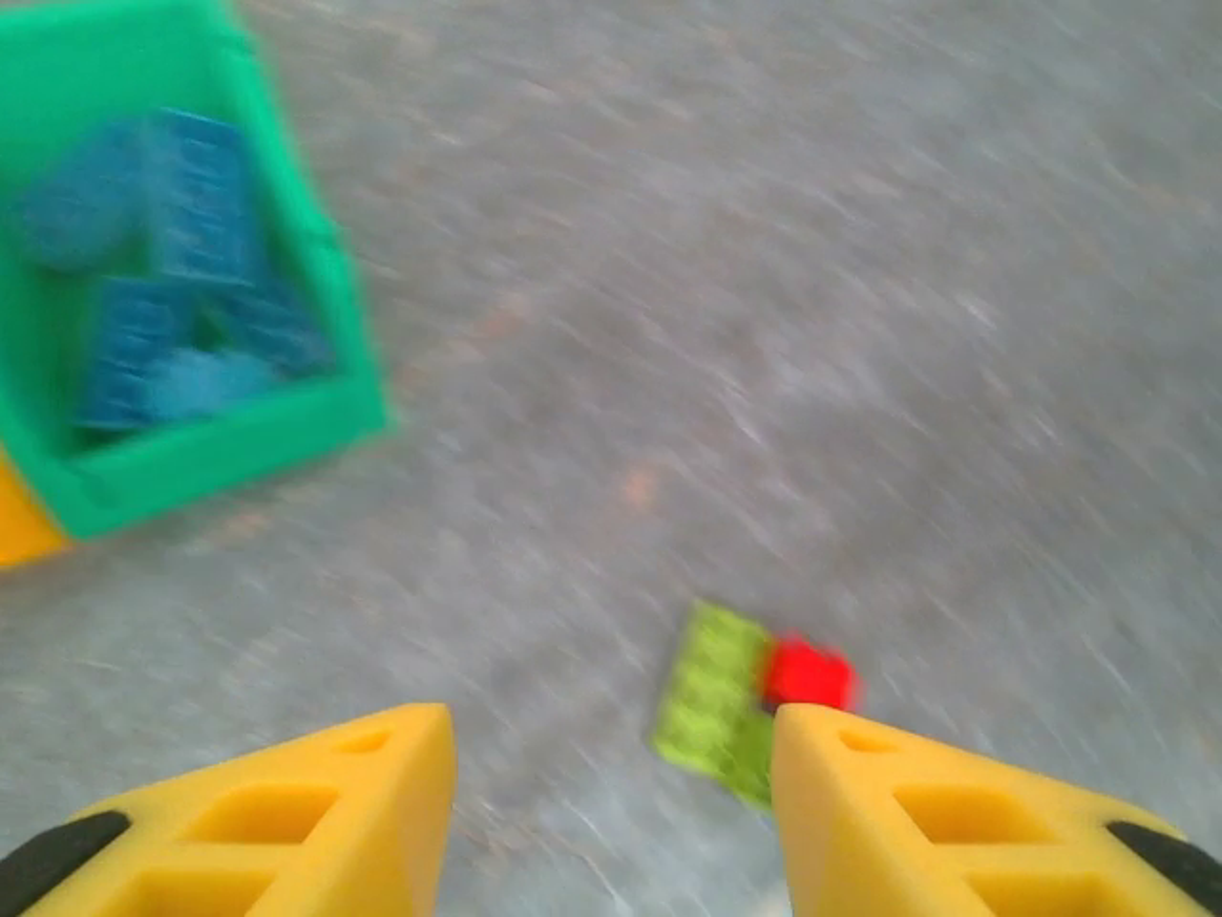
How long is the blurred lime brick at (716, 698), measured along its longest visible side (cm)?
6.6 centimetres
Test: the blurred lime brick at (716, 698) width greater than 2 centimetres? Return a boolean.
True
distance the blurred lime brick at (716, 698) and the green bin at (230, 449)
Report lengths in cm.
21.0 centimetres
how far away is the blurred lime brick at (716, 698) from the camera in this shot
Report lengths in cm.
30.3 centimetres
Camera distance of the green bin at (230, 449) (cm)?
27.2 centimetres
